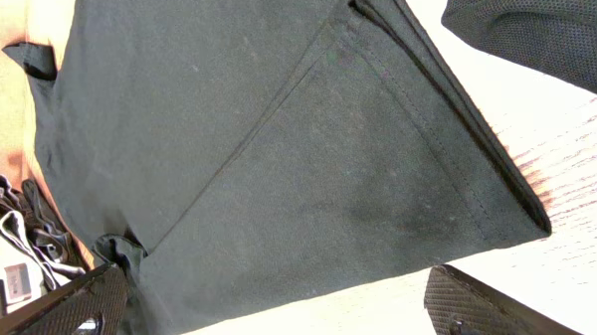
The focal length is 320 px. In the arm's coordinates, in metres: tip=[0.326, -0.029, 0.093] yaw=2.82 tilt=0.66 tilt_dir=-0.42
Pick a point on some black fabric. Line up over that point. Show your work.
Black fabric: at (529, 24)
Going straight down, the gripper lands at: (395, 174)
Gap right in the image: about 0.041 m
Gap up in the image: about 0.073 m
Image right, in the arm's axes = (cos(yaw), sin(yaw)) = (cos(2.82), sin(2.82)) = (-0.949, 0.316)
Image up, in the arm's axes = (-sin(yaw), cos(yaw)) = (-0.316, -0.949)
Move = gap right * image right + gap up * image up = 0.041 * (-0.949, 0.316) + 0.073 * (-0.316, -0.949) = (-0.062, -0.056) m
New position = tip + move = (0.326, -0.029) + (-0.062, -0.056) = (0.264, -0.085) m
Distance to move = sqrt((-0.062)^2 + (-0.056)^2) = 0.084 m
Lined up before the move (within 0.02 m)? 0.084 >= 0.02, so no
